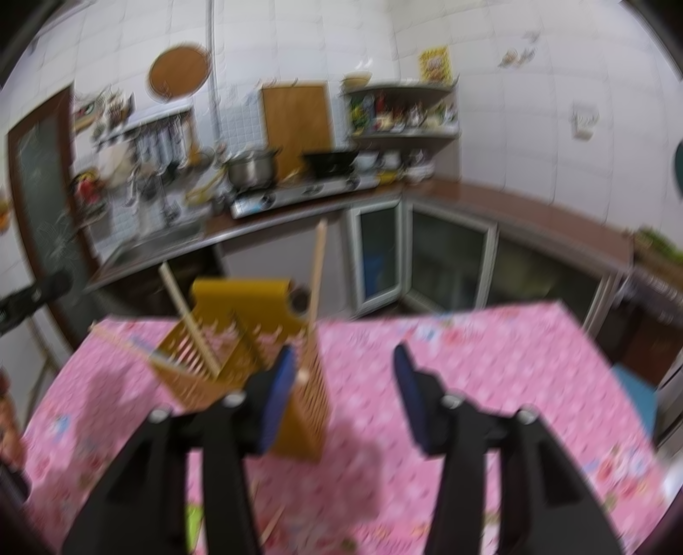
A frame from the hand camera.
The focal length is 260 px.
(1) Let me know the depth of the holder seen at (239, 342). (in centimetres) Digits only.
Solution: 23.3
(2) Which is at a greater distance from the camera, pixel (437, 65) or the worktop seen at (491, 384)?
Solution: pixel (437, 65)
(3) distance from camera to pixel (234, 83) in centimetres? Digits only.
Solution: 109.2
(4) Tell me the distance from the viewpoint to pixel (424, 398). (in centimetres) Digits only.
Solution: 8.0
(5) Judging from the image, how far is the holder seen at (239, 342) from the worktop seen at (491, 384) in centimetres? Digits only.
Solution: 30.1
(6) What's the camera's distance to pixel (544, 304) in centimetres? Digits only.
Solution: 39.0
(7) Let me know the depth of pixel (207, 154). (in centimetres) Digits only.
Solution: 117.8
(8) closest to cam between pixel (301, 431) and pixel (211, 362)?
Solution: pixel (301, 431)
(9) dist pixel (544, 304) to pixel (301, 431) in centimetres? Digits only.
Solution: 46.8
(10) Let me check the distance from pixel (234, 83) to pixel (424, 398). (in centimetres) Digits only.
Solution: 167.3
